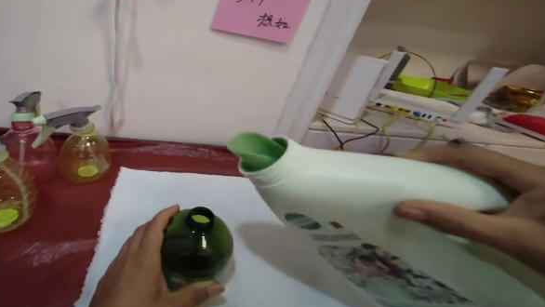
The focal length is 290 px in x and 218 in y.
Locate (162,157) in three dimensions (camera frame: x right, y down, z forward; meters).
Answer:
(-0.206, 0.017, 0.551)

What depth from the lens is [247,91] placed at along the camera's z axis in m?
0.543

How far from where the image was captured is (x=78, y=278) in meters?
0.338

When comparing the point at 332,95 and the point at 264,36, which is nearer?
the point at 264,36

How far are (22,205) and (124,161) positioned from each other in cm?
17.7

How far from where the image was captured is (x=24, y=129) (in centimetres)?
35.5

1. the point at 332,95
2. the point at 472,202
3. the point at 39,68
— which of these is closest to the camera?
the point at 472,202

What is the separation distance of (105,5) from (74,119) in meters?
0.235

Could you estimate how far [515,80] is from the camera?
3.311ft

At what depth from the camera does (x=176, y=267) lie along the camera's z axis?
1.081 ft

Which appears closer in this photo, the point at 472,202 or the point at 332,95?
the point at 472,202

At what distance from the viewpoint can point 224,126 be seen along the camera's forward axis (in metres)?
0.597

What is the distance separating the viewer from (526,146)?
0.864 metres

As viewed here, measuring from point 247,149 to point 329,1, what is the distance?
1.211ft

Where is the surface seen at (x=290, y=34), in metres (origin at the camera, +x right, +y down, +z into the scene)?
(0.037, -0.255, 0.468)

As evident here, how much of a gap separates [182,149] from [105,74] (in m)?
0.246

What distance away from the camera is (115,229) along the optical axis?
392mm

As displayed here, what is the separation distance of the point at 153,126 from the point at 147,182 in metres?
0.151

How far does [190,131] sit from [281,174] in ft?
1.252

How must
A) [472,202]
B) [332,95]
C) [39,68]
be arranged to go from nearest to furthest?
[472,202], [39,68], [332,95]

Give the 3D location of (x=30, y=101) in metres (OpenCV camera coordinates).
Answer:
(-0.343, -0.083, 0.344)

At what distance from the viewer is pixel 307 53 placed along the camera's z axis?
507 millimetres
